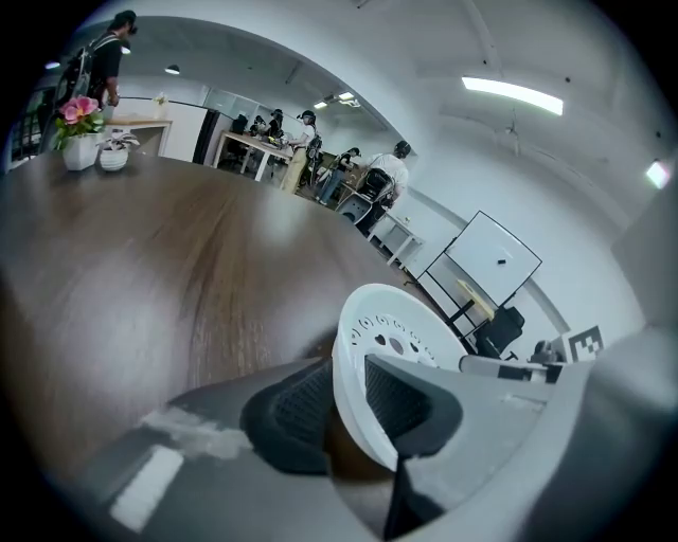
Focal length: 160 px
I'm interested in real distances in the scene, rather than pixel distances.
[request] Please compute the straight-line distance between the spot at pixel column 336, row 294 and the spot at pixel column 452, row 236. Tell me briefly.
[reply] It's about 2.93 meters.
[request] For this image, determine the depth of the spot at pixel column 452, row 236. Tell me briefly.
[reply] About 2.37 meters from the camera.
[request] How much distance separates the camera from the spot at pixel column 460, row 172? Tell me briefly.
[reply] Somewhere near 2.19 meters.
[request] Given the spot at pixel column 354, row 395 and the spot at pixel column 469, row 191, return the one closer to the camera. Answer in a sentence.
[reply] It looks like the spot at pixel column 354, row 395 is nearer.
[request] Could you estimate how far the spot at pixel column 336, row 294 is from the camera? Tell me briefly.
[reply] It's about 0.21 meters away.
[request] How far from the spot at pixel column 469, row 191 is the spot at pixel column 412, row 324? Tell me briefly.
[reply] I get 3.17 meters.
